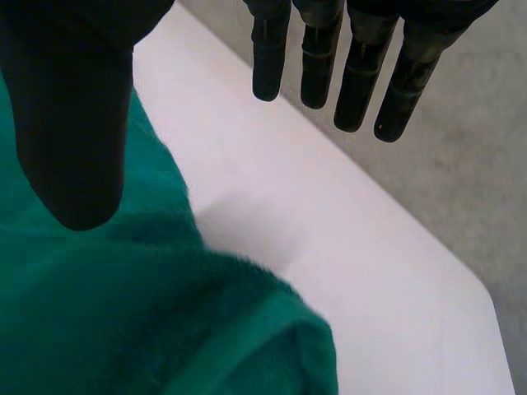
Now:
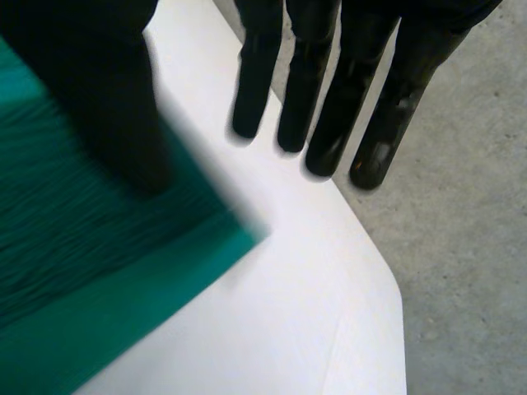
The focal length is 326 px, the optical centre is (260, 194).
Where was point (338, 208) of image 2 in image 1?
[418, 235]
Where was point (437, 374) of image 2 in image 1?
out of view
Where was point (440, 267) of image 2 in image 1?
[522, 268]
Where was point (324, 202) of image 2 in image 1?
[406, 233]
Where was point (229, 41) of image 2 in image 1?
[305, 126]
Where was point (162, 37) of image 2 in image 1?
[272, 151]
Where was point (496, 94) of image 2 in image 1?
out of view
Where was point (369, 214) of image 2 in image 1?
[445, 233]
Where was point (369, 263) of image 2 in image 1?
[455, 276]
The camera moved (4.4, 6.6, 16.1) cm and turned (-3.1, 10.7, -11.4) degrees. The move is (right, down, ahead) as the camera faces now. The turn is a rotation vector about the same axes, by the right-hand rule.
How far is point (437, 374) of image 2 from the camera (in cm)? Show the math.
Match in image 1: out of view, so can't triangulate
Estimated depth: about 56.6 cm
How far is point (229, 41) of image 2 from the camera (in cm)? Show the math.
Match in image 1: (305, 126)
Lens distortion: small
Corrected for the turn = (305, 126) rotated by (3.1, -10.7, 11.4) degrees = (259, 113)
Shift in y = 113 - 41 = 72 px
Pixels from centre = 113 - 194 = -81 px
Depth = (focal length * move down - pixels from centre * move ahead) / shift = (326 * 6.6 - (-81) * 16.1) / 72 = (2151.6 - (-1304.1)) / 72 = 3455.7 / 72 = 48.0 cm
